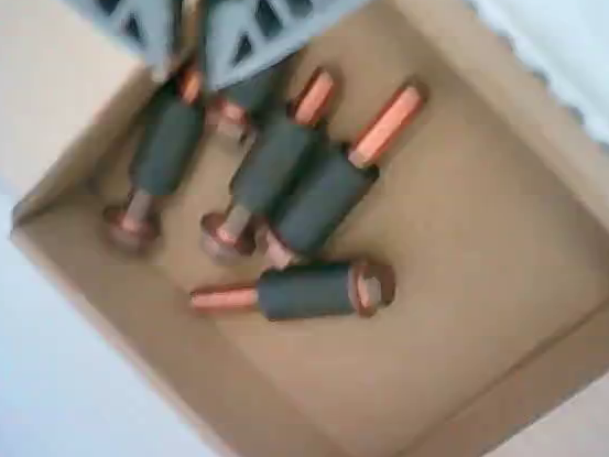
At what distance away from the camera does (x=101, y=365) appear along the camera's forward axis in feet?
0.984

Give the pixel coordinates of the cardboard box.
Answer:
[487, 264]

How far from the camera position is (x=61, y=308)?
0.308m

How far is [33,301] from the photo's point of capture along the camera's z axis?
305mm

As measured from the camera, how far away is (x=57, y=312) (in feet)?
1.006

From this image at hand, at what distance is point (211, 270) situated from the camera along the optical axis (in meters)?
0.270

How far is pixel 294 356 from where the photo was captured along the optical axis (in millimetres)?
270

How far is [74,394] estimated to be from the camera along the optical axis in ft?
0.949
